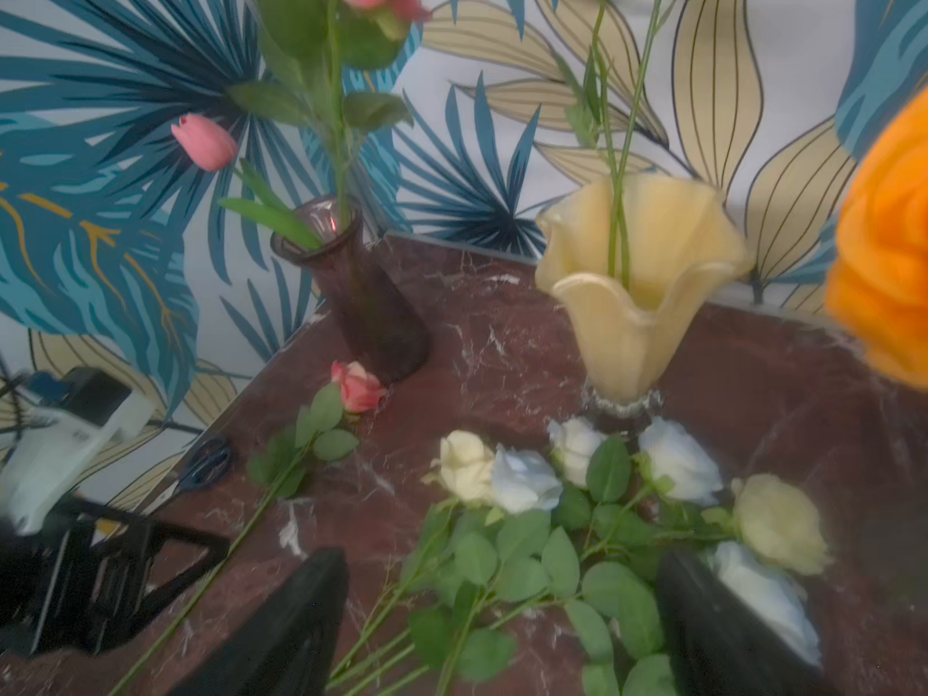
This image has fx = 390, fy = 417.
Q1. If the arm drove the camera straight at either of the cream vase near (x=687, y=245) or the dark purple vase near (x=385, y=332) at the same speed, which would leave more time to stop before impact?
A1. the dark purple vase

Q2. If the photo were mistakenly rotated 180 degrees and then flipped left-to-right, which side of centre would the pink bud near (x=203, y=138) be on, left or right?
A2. left

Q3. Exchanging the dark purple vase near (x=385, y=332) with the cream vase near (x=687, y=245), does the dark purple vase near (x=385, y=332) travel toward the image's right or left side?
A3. right

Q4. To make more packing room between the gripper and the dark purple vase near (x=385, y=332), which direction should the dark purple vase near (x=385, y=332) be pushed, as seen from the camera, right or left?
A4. left

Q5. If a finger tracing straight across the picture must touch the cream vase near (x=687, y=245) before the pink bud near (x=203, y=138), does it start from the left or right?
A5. right

